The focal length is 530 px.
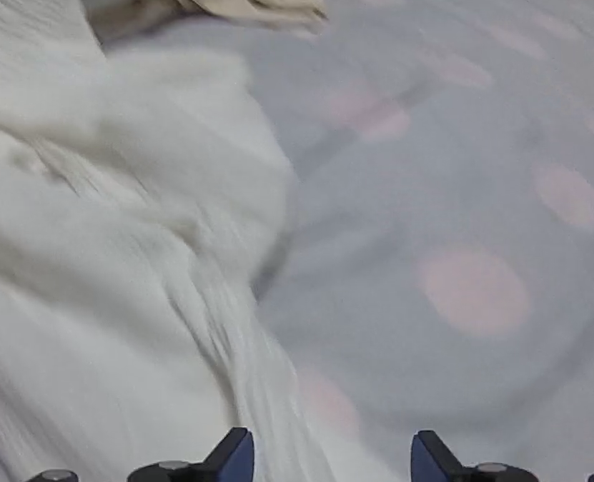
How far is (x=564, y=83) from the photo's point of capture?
0.525 m

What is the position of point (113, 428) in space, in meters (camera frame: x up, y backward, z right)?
(-0.083, -0.223, -0.085)

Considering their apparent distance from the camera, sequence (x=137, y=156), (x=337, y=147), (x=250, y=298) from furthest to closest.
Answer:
(x=337, y=147) → (x=137, y=156) → (x=250, y=298)

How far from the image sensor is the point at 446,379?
276 millimetres

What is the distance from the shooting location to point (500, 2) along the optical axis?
66.4 cm

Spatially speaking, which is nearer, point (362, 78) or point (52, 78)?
point (52, 78)

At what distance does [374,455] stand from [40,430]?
0.161m

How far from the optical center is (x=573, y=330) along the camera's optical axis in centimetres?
30.5

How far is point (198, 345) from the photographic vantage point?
0.252 metres

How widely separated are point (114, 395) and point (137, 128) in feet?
0.566

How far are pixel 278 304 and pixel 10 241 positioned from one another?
0.154 m

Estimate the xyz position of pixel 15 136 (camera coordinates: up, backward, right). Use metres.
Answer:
(0.078, -0.331, -0.196)

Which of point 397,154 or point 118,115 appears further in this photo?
point 397,154

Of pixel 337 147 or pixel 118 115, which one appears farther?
pixel 337 147

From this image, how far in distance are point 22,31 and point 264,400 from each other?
341mm

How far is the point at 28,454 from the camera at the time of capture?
0.712ft

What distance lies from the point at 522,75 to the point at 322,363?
0.414 m

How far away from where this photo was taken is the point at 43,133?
33.2 centimetres

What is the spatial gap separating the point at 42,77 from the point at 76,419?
10.23 inches

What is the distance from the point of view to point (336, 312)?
0.980 feet

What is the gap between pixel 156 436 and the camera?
0.223 meters

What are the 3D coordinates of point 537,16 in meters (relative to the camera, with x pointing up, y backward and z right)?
(0.329, -0.654, 0.331)

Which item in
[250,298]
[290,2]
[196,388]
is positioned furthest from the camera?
[290,2]
